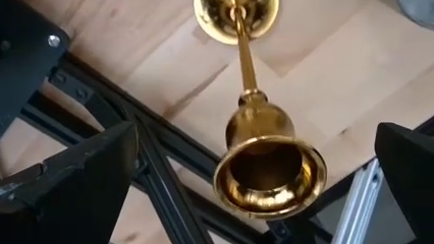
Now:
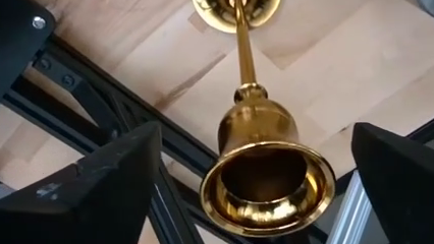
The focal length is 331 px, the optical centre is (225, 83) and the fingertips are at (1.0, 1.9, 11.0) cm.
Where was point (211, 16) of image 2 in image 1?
[213, 29]
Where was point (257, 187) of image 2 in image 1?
[260, 177]
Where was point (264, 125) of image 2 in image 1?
[265, 123]
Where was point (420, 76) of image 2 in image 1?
[412, 79]
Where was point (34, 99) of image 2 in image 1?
[50, 112]
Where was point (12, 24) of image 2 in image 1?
[29, 43]
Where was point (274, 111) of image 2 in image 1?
[274, 112]
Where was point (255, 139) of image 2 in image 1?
[257, 134]
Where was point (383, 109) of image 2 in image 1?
[380, 111]
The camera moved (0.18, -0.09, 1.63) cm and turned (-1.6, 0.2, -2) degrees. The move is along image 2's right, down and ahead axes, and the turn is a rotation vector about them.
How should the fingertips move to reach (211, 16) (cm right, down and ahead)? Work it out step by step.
In image 1: (213, 29)
Lens distortion: small
Without the rotation = (213, 29) rotated by (1.6, -0.2, 2) degrees = (214, 19)
Parallax in x = 214 - 211 = 3 px, too small to triangulate
Depth: about 24.7 cm
Right of the camera = (x - centre x) * depth / focal length = (211 - 225) * 24.7 / 331 = -1.0 cm
Down from the camera = (y - centre y) * depth / focal length = (16 - 83) * 24.7 / 331 = -5.0 cm
From the fingertips = (right, down, depth) - fingertips = (-1.0, -5.0, 24.7) - (1.0, 1.9, 11.0) = (-2.0, -6.9, 13.7) cm
Between the fingers? no
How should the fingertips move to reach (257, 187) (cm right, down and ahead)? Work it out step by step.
In image 1: (260, 177)
Lens distortion: small
Without the rotation = (260, 177) rotated by (1.6, -0.2, 2) degrees = (255, 168)
Parallax in y = 168 - 187 = -19 px
Pixels from centre = 168 - 83 = 85 px
Depth = (focal length * move down - pixels from centre * move ahead) / parallax = (331 * (-0.09) - 85 * 1.63) / (-19) = (-29.79 - 138.55) / (-19) = -168.34 / (-19) = 8.9 cm
Right of the camera = (x - centre x) * depth / focal length = (257 - 225) * 8.9 / 331 = 0.9 cm
Down from the camera = (y - centre y) * depth / focal length = (187 - 83) * 8.9 / 331 = 2.8 cm
From the fingertips = (right, down, depth) - fingertips = (0.9, 2.8, 8.9) - (1.0, 1.9, 11.0) = (-0.1, 0.9, -2.1) cm
Between the fingers? yes
